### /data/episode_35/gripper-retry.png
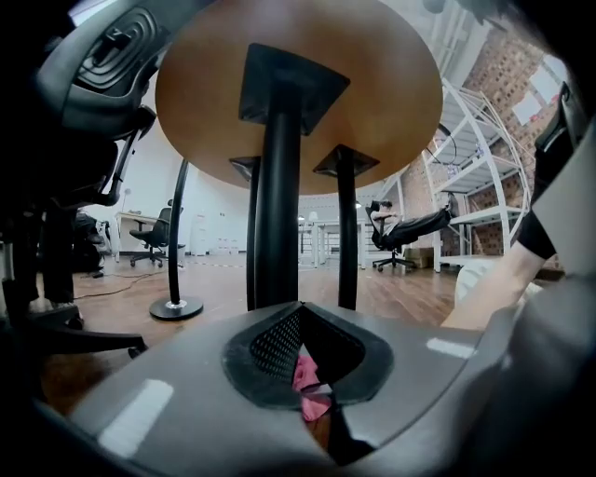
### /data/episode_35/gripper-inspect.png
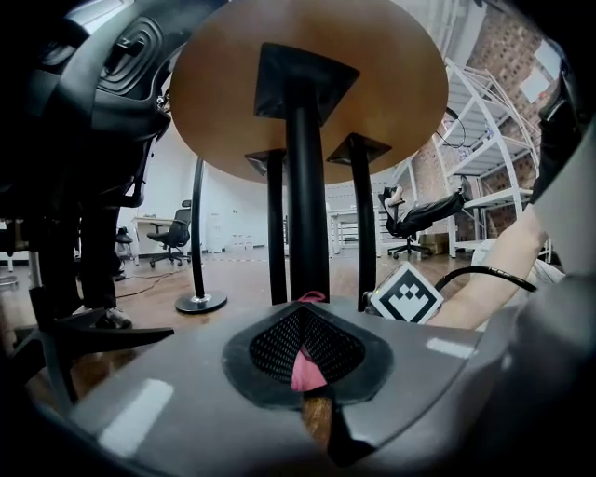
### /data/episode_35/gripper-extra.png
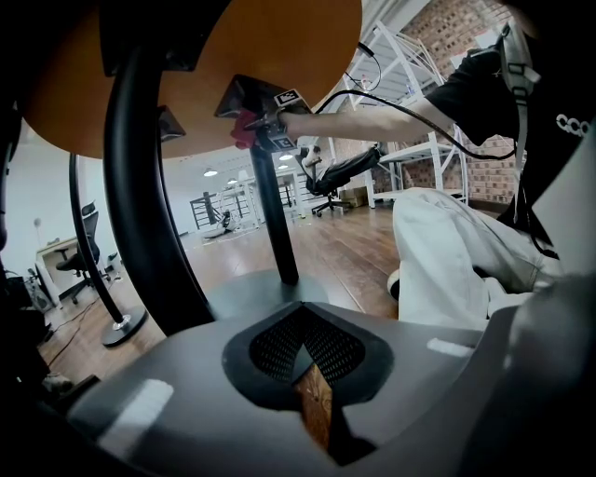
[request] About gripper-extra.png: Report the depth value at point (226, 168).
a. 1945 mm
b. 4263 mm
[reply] b
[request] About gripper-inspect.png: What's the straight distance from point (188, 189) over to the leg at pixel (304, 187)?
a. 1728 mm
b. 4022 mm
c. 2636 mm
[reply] b
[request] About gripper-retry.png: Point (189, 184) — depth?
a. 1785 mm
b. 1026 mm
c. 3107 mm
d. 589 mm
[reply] c
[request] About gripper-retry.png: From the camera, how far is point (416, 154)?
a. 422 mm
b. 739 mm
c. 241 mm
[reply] a
